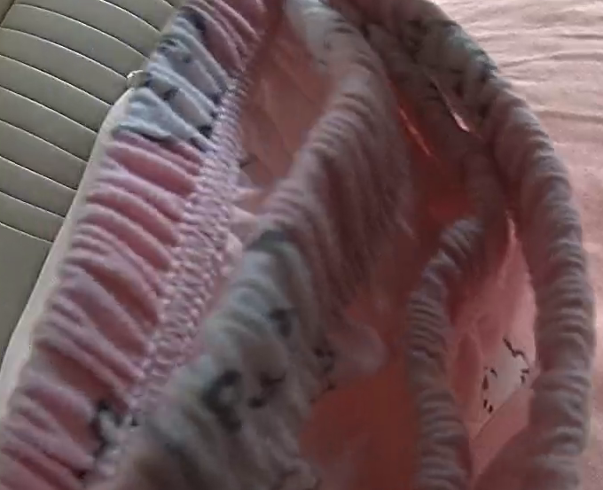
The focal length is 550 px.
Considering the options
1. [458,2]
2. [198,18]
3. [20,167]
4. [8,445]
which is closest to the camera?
[8,445]

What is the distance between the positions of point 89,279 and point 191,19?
39 millimetres

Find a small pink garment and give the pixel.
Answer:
[328,312]

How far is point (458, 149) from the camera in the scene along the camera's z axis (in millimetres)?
71

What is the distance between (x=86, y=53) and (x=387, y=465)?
3.115 ft

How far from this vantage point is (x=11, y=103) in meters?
0.82

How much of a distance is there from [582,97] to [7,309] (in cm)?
91.9

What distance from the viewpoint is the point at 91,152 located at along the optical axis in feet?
2.87

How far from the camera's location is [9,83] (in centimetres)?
81.6

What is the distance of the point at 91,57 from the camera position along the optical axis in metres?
0.85

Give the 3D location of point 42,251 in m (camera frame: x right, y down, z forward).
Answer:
(-0.445, -0.009, 0.865)

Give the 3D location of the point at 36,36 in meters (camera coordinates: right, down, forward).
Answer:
(-0.451, -0.390, 0.825)

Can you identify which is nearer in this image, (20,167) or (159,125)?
(159,125)

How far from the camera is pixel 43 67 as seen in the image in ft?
2.72

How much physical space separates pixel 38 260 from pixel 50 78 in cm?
31.6

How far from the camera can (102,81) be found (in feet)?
2.84

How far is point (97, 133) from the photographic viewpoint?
872 millimetres
